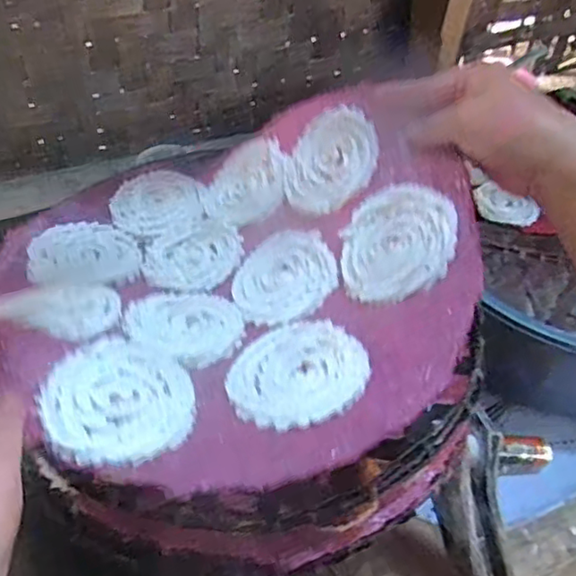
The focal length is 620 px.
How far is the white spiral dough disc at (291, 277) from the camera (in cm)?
42.1
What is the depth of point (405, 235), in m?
0.382
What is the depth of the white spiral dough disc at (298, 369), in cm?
35.3
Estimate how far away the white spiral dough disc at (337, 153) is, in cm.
44.8
